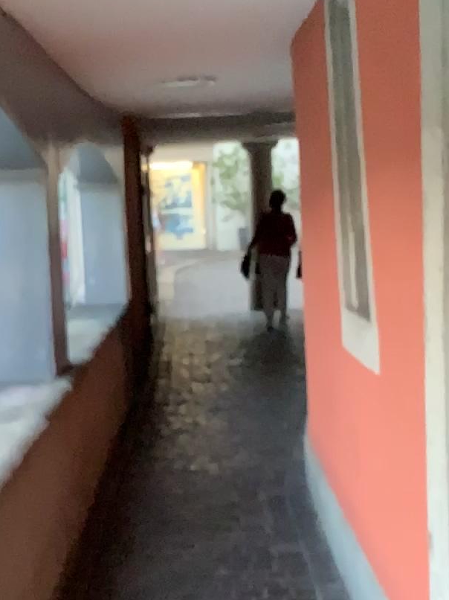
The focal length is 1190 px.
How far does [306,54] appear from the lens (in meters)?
4.75

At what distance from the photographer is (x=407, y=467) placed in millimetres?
2866

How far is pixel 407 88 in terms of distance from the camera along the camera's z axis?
265 cm

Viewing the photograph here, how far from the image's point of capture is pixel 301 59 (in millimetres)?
4811

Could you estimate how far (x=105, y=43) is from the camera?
4.91 metres

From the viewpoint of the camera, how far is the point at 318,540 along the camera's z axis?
14.6ft
